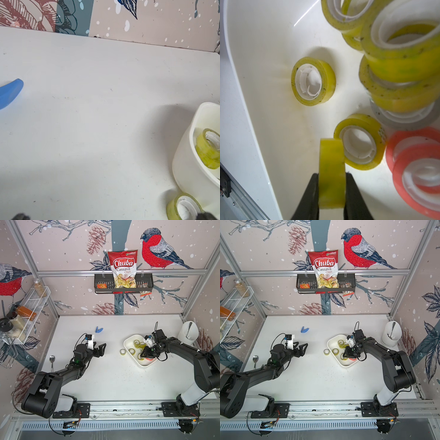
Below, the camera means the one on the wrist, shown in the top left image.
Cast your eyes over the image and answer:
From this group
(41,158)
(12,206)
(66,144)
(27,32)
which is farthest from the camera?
(27,32)

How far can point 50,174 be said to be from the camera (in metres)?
0.23

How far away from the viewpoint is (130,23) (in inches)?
22.17

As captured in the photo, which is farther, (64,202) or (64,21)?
(64,21)

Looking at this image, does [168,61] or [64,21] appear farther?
[168,61]

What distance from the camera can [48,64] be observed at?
0.36 meters

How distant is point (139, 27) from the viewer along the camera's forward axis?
58.6 cm

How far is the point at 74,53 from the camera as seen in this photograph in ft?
1.36

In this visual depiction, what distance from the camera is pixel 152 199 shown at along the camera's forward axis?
0.843ft

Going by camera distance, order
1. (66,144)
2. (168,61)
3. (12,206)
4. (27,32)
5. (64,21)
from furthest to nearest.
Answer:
1. (168,61)
2. (64,21)
3. (27,32)
4. (66,144)
5. (12,206)

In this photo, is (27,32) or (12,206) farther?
(27,32)

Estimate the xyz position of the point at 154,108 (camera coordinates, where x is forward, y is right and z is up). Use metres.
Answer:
(0.386, 0.086, 0.003)

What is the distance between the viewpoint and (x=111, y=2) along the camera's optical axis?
1.647 ft

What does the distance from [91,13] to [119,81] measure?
206 mm

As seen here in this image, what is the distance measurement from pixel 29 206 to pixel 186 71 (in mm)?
485

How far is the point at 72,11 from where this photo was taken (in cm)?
47.4

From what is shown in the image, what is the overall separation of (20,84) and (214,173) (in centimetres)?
32.5

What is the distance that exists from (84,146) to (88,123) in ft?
0.13

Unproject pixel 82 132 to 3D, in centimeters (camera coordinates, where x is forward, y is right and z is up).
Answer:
(28.8, -3.9, -3.0)

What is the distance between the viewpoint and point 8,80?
30.4 cm

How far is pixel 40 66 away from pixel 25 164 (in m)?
0.18

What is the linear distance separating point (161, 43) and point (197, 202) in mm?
518

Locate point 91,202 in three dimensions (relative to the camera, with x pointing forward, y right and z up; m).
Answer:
(0.229, -0.021, -0.098)
